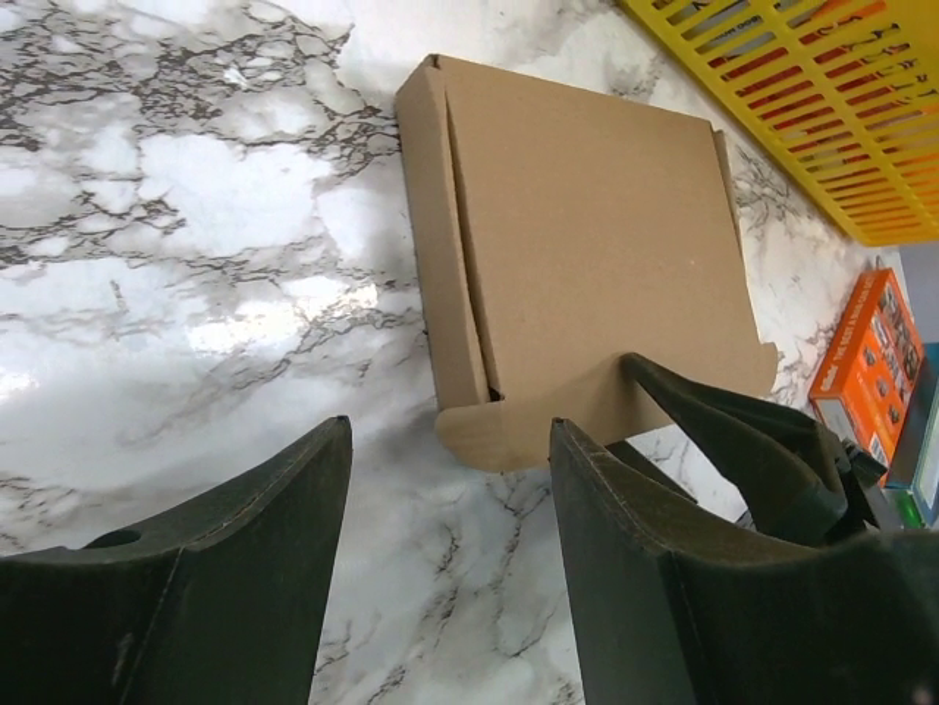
Q1. What would the coordinates of the flat brown cardboard square be in the camera's reference frame (x right, y up, z backward), in cm?
A1. (4.9, 5.5, -25.2)

